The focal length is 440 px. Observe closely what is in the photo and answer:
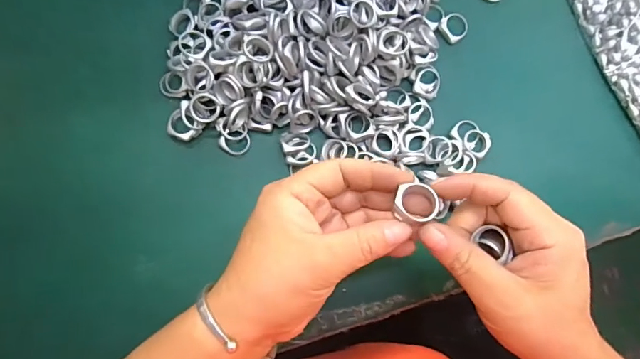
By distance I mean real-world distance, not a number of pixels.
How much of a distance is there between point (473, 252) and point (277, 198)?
108mm

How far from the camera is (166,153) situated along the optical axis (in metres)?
0.34

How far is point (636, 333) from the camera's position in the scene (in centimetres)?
95.0

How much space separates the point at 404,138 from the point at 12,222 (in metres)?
0.29

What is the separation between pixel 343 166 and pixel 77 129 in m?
0.22

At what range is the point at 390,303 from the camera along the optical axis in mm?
320

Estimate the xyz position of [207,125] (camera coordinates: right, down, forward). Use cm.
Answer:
(-8.4, -4.0, 33.9)

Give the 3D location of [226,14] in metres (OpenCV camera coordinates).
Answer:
(-0.070, -0.124, 0.342)

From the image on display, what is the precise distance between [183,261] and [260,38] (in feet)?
0.56

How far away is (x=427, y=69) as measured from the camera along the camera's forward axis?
1.115 feet

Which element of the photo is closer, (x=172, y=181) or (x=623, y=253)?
(x=172, y=181)

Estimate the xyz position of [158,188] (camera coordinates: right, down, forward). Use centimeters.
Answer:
(-11.9, 0.7, 33.7)

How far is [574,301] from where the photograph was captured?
0.709ft

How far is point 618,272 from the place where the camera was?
3.215 feet

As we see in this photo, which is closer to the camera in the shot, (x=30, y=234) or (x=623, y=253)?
(x=30, y=234)

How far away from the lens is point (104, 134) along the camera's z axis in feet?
1.12

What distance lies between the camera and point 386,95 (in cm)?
32.8

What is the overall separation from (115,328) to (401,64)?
0.28m

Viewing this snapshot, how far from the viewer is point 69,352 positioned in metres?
0.33

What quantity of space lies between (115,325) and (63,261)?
0.06 meters

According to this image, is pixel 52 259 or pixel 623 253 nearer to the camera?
pixel 52 259
